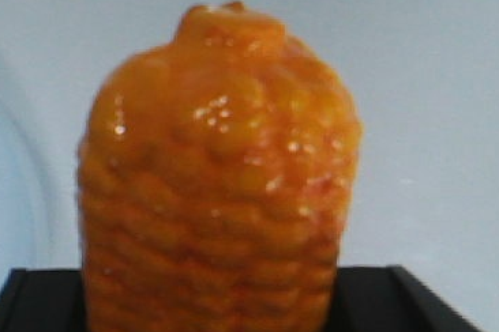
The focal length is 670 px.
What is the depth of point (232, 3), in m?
0.26
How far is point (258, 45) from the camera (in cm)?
9.4
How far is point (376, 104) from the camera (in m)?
0.26
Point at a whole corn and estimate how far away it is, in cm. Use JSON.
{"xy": [220, 147], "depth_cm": 8.7}
